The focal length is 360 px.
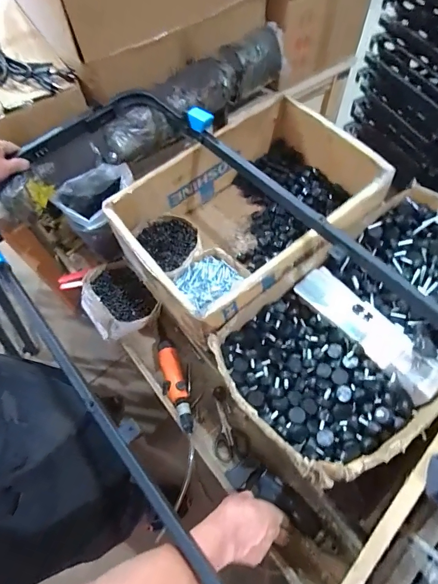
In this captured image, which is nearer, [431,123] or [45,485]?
[45,485]

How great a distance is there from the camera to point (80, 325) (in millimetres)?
1522

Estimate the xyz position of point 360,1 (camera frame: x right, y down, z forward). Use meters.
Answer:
(0.425, -0.874, 1.103)

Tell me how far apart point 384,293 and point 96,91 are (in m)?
0.832

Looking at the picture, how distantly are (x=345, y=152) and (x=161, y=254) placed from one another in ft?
1.526

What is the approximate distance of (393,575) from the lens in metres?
0.470

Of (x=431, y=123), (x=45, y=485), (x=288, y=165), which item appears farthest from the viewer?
(x=431, y=123)

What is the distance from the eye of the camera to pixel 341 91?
126.8 cm

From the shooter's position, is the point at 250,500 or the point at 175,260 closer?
the point at 250,500

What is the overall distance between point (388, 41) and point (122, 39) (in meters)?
0.998

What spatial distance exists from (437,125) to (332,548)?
138.1 cm

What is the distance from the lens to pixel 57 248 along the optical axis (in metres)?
0.927

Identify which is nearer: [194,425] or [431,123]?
[194,425]

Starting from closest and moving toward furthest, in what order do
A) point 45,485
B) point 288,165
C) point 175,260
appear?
1. point 45,485
2. point 175,260
3. point 288,165

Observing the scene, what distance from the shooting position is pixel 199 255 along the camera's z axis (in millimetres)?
797

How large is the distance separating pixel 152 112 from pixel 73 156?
0.704ft

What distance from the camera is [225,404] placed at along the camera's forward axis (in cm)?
76.7

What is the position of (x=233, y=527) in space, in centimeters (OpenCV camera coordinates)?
(2.1, 34.6, 52.6)

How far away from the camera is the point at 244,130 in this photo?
0.954 metres

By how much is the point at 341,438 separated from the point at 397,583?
197 millimetres

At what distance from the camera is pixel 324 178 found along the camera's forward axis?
900 millimetres

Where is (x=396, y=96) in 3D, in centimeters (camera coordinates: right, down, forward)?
(71.3, -78.5, 146.7)

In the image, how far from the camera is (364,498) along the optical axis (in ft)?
2.061
